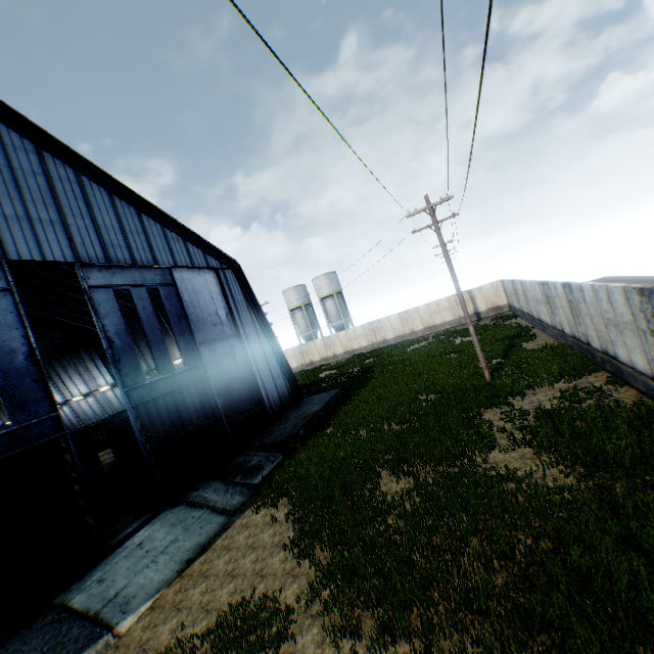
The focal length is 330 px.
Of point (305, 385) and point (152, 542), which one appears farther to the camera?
point (305, 385)

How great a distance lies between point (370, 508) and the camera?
9.18 m

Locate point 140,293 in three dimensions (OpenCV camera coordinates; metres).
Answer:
(-8.74, -1.56, 15.32)

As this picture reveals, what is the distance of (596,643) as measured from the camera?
4469 mm

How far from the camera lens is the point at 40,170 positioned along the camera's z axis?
1313cm

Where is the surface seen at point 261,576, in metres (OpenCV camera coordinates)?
(-1.71, 6.48, 8.48)

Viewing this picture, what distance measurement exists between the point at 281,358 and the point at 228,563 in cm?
1566

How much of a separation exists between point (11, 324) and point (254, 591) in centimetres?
1109

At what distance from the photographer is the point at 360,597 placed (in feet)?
22.5

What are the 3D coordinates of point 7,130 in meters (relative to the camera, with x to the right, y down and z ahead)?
(-12.21, -7.52, 12.50)

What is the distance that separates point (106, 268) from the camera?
14.2 m

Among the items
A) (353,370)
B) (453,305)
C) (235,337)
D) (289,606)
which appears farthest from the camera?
(453,305)

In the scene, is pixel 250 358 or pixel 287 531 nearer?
pixel 287 531

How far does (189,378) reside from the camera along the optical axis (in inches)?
643

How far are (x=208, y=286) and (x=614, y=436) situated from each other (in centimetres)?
1933

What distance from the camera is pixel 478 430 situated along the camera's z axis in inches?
435

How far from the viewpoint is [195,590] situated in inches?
348

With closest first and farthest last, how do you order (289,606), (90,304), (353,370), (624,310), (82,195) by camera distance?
(289,606)
(624,310)
(90,304)
(82,195)
(353,370)

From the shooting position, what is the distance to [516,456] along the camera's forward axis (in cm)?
981

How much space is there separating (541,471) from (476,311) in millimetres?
31741

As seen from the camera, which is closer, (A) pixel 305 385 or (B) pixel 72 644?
(B) pixel 72 644

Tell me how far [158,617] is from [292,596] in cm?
376

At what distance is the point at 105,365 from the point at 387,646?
3180 centimetres
